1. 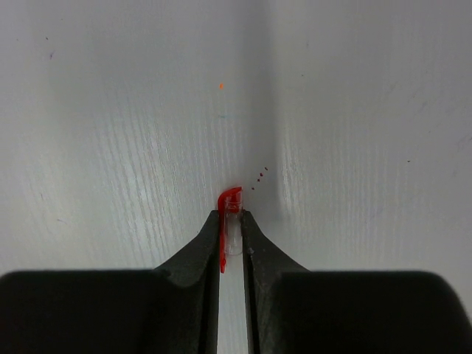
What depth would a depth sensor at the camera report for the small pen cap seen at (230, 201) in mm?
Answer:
about 147 millimeters
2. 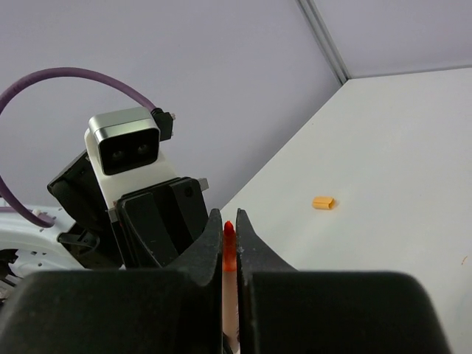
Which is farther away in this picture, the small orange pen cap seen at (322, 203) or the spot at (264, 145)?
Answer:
the spot at (264, 145)
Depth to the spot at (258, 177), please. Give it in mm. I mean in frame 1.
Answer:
about 146 millimeters
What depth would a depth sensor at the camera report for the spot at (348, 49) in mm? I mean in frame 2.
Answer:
about 817 millimeters
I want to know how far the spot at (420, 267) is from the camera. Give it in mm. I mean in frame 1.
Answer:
about 163 millimeters
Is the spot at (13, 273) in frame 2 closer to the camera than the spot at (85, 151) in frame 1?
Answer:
no
